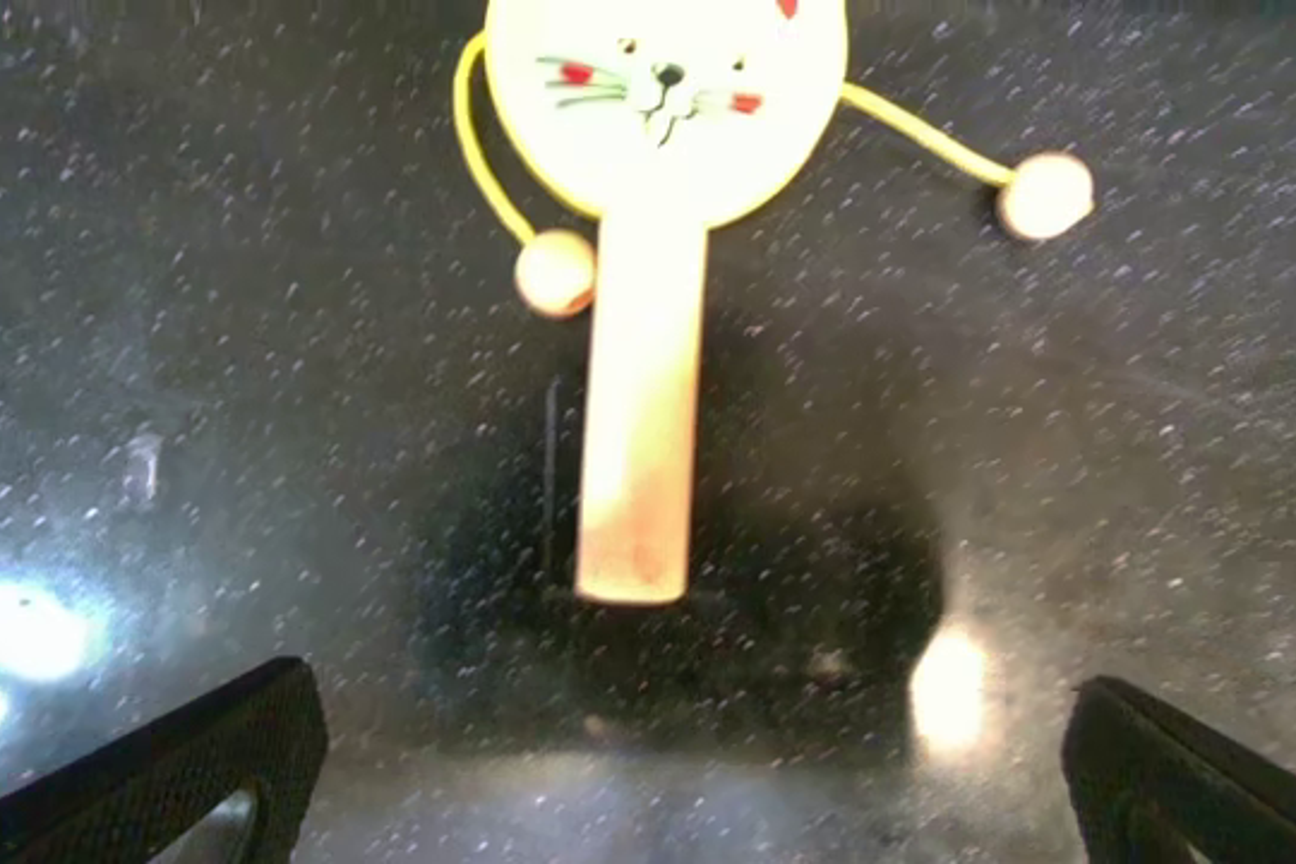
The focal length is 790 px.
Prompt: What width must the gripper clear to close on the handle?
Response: Maybe 1.5cm.

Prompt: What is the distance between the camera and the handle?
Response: The handle sits about 10.9cm away.

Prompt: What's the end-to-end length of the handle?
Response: Around 5.7cm, longest side.

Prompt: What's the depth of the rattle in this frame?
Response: 10.8cm, roughly.

